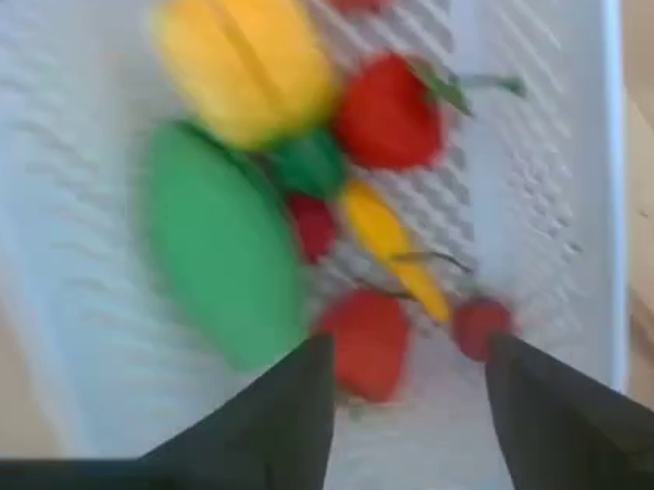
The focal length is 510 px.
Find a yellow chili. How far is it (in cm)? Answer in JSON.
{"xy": [390, 245], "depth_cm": 20.0}
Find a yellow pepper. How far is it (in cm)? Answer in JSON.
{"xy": [246, 56], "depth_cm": 14.8}
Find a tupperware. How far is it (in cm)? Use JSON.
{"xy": [559, 164], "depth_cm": 19.8}
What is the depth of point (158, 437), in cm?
24.1
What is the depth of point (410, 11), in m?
0.184
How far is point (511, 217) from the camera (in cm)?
20.5
